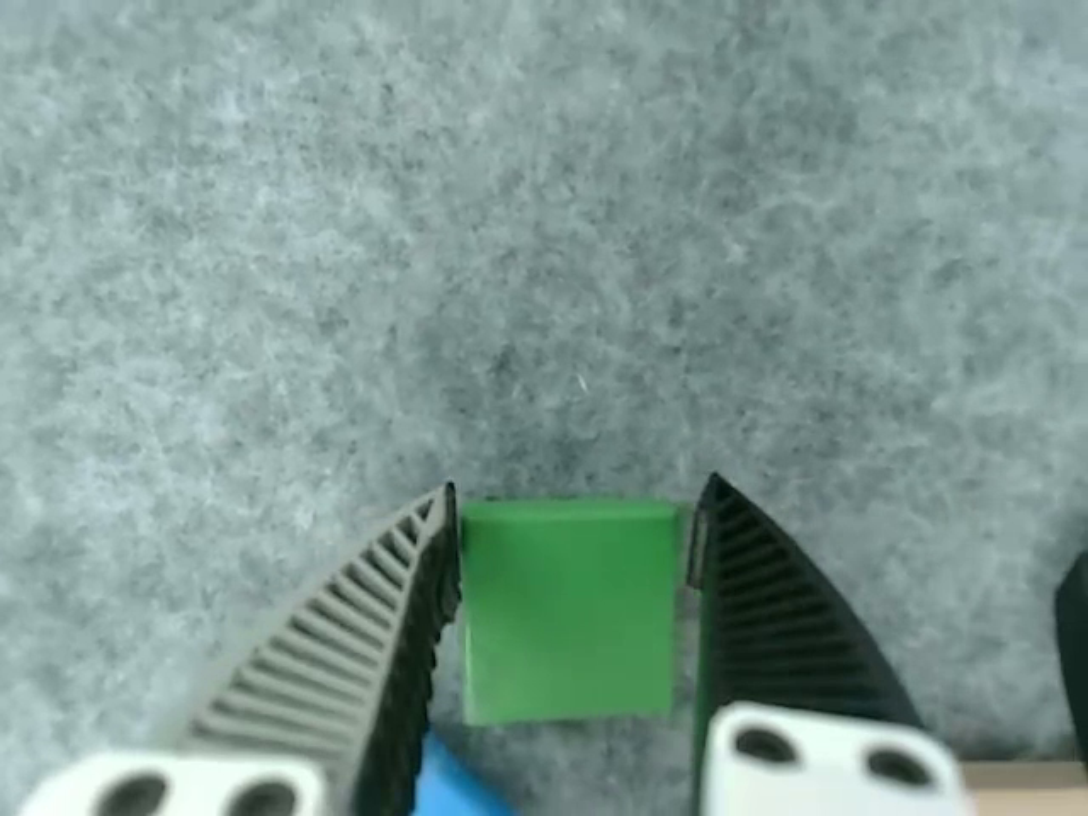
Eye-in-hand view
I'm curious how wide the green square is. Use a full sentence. The true width of the green square is 3.4cm.
